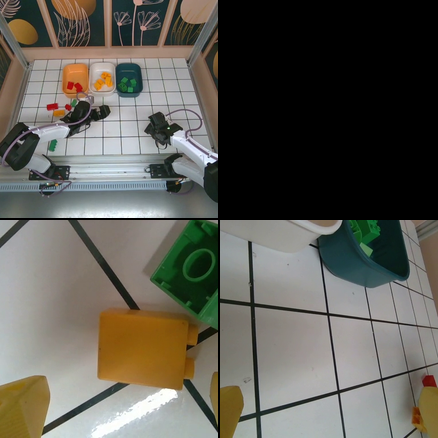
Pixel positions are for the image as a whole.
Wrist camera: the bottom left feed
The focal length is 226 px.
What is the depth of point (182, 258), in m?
0.095
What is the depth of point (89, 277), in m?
0.114
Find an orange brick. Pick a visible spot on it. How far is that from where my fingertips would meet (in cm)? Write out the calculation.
Where the fingertips would meet: pixel (128, 386), depth ≈ 9.3 cm
Orange brick: pixel (140, 350), depth ≈ 9.8 cm
Ahead = object depth - fingertip depth = 9.8 - 9.3 = 0.5 cm
Right of the fingertips ≈ 0.5 cm
Down from the fingertips ≈ -1.4 cm
Straight-line distance = √(ahead² + right² + down²) = √(0.5² + 0.5² + (-1.4)²) = 1.6 cm
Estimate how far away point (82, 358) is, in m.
0.121
